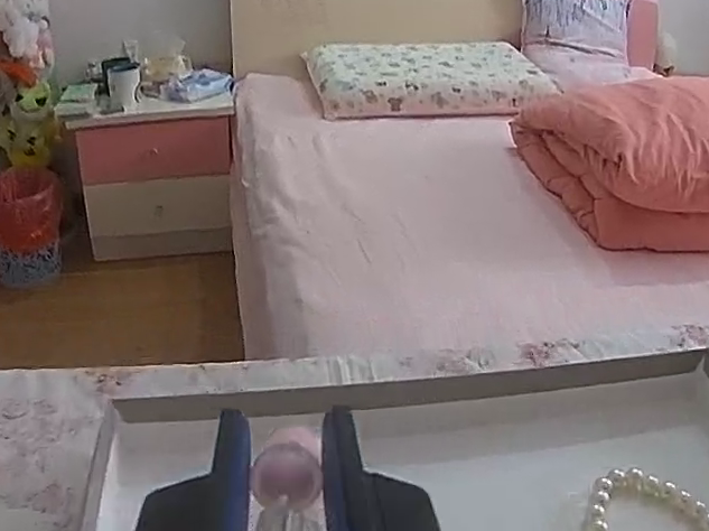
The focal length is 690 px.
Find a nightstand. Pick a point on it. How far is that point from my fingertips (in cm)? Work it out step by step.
Where the fingertips would meet: at (285, 441), depth ≈ 13.1 cm
Nightstand: at (155, 165), depth ≈ 187.2 cm
Forward = object depth - fingertip depth = 187.2 - 13.1 = 174.1 cm
Right of the fingertips ≈ -36.4 cm
Down from the fingertips ≈ -30.2 cm
Straight-line distance = √(forward² + right² + down²) = √(174.1² + (-36.4)² + (-30.2)²) = 180.4 cm
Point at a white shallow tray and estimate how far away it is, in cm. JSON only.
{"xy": [503, 453], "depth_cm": 31.6}
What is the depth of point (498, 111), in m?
1.725
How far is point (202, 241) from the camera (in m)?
1.989
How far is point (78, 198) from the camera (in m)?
2.042
